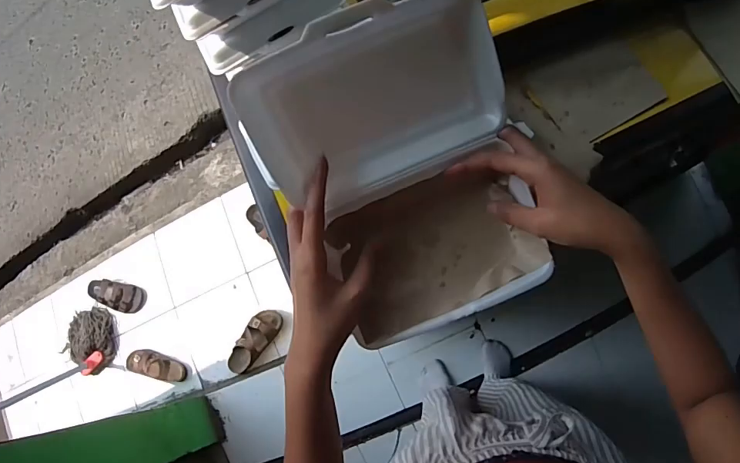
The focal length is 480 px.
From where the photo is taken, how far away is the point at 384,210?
0.402m

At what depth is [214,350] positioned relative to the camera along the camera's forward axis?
151.0 centimetres

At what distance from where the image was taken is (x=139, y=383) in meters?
1.512

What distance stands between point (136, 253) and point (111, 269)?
13.3cm

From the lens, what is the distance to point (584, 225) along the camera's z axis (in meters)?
0.333

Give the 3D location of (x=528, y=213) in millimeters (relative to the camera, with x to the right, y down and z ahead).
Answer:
(127, -15, 366)

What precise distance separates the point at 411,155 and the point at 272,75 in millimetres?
129

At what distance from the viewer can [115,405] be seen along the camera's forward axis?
1525mm

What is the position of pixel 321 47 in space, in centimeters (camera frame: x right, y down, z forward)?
(-3.3, -12.8, 31.2)

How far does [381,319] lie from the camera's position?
1.303 ft

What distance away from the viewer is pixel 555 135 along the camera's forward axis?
1.859 ft

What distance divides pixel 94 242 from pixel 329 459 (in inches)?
68.22

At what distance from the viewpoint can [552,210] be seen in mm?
348

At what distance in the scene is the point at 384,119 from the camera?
1.186 ft

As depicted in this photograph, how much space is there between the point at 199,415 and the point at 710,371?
4.528 feet

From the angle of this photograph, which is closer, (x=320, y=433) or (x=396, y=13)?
(x=396, y=13)

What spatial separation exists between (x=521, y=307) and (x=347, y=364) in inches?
22.08

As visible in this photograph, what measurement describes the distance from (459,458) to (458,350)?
914mm

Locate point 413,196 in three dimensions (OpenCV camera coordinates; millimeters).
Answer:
(37, -29, 402)
